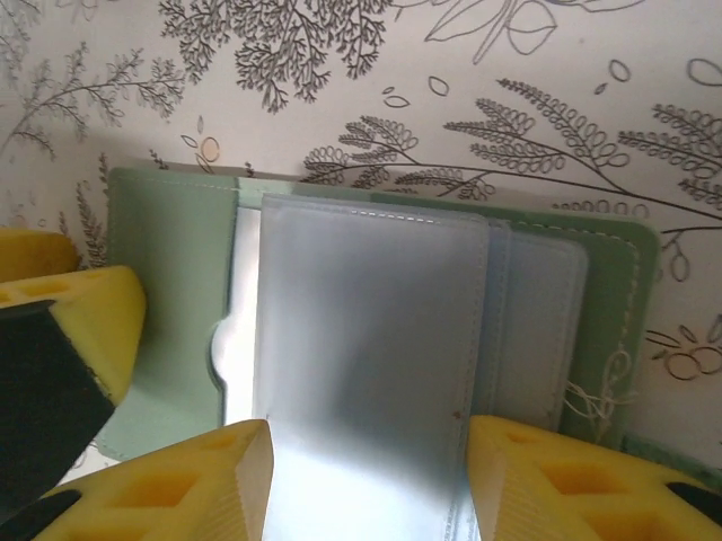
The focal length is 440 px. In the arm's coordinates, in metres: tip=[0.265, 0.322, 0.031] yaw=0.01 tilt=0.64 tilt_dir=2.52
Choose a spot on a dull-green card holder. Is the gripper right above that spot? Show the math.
Dull-green card holder: pixel (170, 293)
Going straight down, the gripper lands at: (395, 417)
Offset right in the image ≈ -0.082 m
Offset up in the image ≈ 0.026 m
Image right, in the arm's axes = (cos(yaw), sin(yaw)) = (cos(0.01), sin(0.01)) = (1.000, 0.010)
Image up, in the arm's axes = (-sin(yaw), cos(yaw)) = (-0.010, 1.000)
Move = offset right × image right + offset up × image up = -0.082 × (1.000, 0.010) + 0.026 × (-0.010, 1.000) = (-0.082, 0.025) m
New position = tip + move = (0.265, 0.322) + (-0.082, 0.025) = (0.183, 0.347) m
Length of the move = √((-0.082)² + 0.025²) = 0.086 m
Lined up (within 0.02 m)? 0.086 ≥ 0.02, so no
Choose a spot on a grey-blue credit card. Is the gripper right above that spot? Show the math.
Grey-blue credit card: pixel (372, 339)
Going straight down, the gripper lands at: (395, 417)
Offset right in the image ≈ -0.006 m
Offset up in the image ≈ 0.019 m
Image right, in the arm's axes = (cos(yaw), sin(yaw)) = (cos(0.01), sin(0.01)) = (1.000, 0.010)
Image up, in the arm's axes = (-sin(yaw), cos(yaw)) = (-0.010, 1.000)
Move = offset right × image right + offset up × image up = -0.006 × (1.000, 0.010) + 0.019 × (-0.010, 1.000) = (-0.006, 0.019) m
New position = tip + move = (0.265, 0.322) + (-0.006, 0.019) = (0.259, 0.341) m
Length of the move = √((-0.006)² + 0.019²) = 0.01992 m
Lined up (within 0.02 m)? 0.01992 < 0.02, so yes
